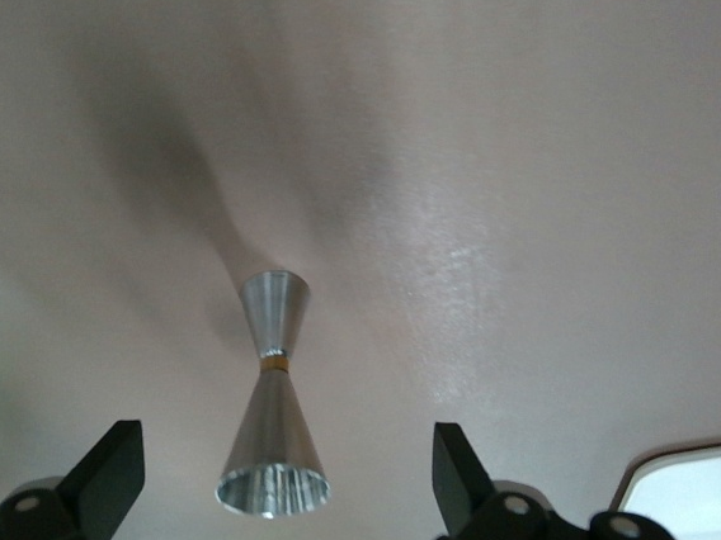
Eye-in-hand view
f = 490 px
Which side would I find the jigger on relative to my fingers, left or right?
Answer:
left
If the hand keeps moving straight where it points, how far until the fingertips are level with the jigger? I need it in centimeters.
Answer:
roughly 5.6 cm
